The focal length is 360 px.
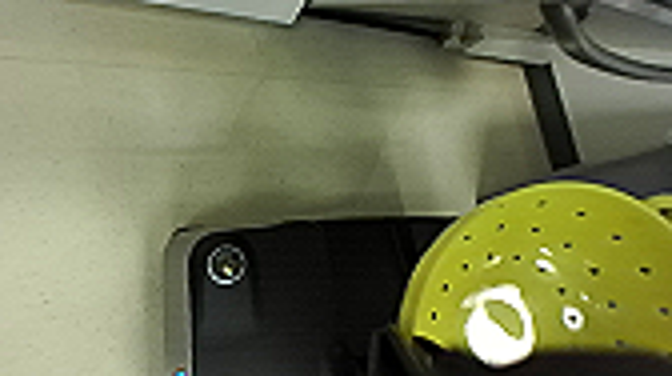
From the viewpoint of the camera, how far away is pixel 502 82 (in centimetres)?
146.7

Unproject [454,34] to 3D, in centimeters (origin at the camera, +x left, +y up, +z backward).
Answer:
(-40.8, 53.2, -125.3)

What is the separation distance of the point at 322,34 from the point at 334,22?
72 mm

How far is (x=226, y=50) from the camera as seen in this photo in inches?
37.53

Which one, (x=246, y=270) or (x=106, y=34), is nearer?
(x=246, y=270)

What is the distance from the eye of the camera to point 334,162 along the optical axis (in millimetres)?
1026

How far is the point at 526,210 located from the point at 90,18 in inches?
39.60

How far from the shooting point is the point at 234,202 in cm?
87.4

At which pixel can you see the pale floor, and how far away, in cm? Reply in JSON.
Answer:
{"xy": [202, 150], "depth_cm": 86.8}

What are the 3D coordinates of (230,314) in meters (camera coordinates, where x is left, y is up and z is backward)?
(0.153, -0.182, -0.525)

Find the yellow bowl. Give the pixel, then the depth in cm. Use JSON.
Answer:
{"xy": [546, 270], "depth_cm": 16.5}

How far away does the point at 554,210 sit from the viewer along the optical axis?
153 mm

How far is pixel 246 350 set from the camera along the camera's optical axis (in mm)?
520

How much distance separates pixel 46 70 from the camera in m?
0.767

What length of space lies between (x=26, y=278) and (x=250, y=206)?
44.2 cm

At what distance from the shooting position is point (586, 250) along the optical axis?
0.158 metres

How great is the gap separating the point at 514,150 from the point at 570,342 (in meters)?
1.391

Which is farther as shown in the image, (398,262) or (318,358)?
(398,262)

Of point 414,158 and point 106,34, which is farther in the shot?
point 414,158
